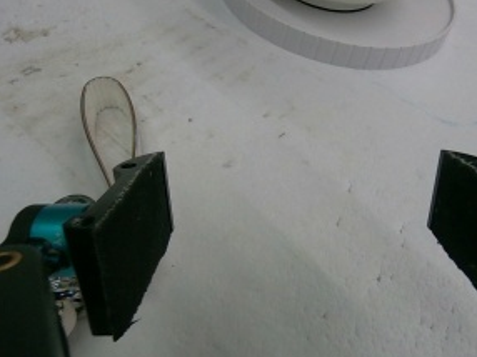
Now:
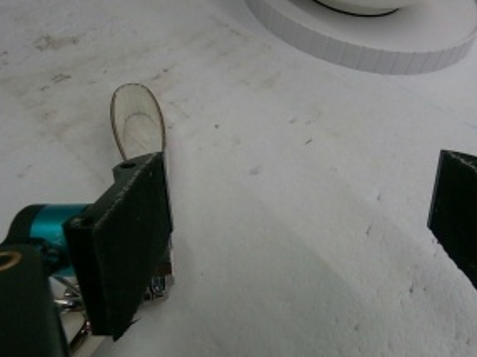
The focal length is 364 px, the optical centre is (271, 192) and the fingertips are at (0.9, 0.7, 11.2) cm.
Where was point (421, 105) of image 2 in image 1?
[393, 100]
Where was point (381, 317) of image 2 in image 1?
[348, 305]
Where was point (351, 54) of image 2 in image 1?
[325, 49]
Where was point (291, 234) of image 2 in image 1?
[262, 225]
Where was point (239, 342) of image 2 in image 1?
[208, 331]
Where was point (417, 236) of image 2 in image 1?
[386, 226]
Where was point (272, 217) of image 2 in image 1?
[244, 209]
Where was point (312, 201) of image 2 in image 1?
[284, 193]
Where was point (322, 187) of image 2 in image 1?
[294, 180]
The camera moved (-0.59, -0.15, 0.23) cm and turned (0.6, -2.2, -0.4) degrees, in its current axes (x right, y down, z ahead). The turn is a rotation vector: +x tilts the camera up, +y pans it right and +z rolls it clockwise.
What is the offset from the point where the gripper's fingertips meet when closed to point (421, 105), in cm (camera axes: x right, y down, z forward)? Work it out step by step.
Match in image 1: (393, 100)
Lens distortion: small
Without the rotation = (393, 100) rotated by (-0.6, 2.2, 0.4) degrees = (409, 104)
Parallax in x = 409 - 421 = -12 px
Pixels from centre = 409 - 271 = 138 px
Depth = (focal length · move right - pixels from centre · move ahead) / parallax = (364 · (-0.59) - 138 · 0.23) / (-12) = (-214.76 - 31.74) / (-12) = -246.5 / (-12) = 20.5 cm
Right of the camera = (x - centre x) · depth / focal length = (421 - 271) · 20.5 / 364 = 8.4 cm
Down from the camera = (y - centre y) · depth / focal length = (105 - 192) · 20.5 / 364 = -4.9 cm
From the fingertips = (right, down, depth) - fingertips = (8.4, -4.9, 20.5) - (0.9, 0.7, 11.2) = (7.5, -5.6, 9.3) cm
Is that point where the fingertips would close? no
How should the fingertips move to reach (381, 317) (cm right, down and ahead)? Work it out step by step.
Match in image 1: (348, 305)
Lens distortion: small
Without the rotation = (348, 305) rotated by (-0.6, 2.2, 0.4) degrees = (362, 311)
Parallax in x = 362 - 381 = -19 px
Pixels from centre = 362 - 271 = 91 px
Depth = (focal length · move right - pixels from centre · move ahead) / parallax = (364 · (-0.59) - 91 · 0.23) / (-19) = (-214.76 - 20.93) / (-19) = -235.69 / (-19) = 12.4 cm
Right of the camera = (x - centre x) · depth / focal length = (381 - 271) · 12.4 / 364 = 3.7 cm
Down from the camera = (y - centre y) · depth / focal length = (317 - 192) · 12.4 / 364 = 4.3 cm
From the fingertips = (right, down, depth) - fingertips = (3.7, 4.3, 12.4) - (0.9, 0.7, 11.2) = (2.8, 3.6, 1.2) cm
Is that point where the fingertips would close? no
